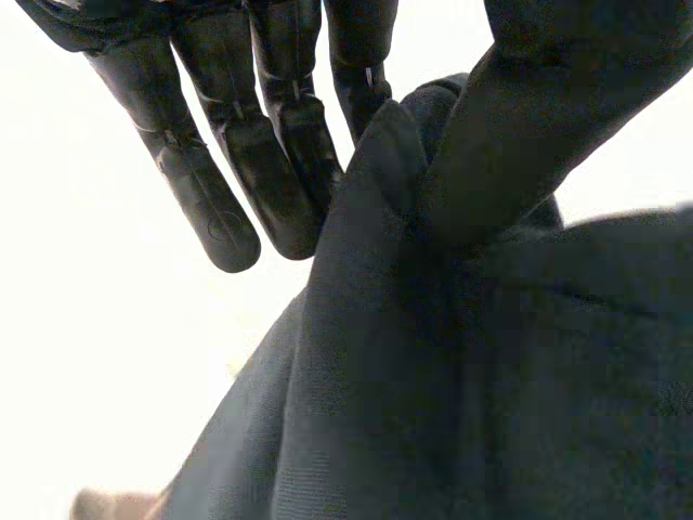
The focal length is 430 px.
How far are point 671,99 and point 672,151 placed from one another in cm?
6.7

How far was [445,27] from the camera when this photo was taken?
55.2 cm

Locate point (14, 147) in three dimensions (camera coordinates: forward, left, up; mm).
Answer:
(554, 438, 152)

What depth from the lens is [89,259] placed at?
0.55 m

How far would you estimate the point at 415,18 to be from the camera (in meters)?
0.55

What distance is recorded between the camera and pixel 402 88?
1.831 ft

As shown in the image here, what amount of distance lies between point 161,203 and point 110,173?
7.9 centimetres

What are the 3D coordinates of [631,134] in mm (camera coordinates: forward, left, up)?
(556, -375, 170)

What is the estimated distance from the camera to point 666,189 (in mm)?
559

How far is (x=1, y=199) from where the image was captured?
537mm

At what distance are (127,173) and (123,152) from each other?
1.17 inches

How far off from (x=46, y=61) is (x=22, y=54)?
0.109 feet

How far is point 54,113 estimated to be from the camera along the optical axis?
0.57 m

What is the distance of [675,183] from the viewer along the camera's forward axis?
55.8cm

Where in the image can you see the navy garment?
[433, 379]
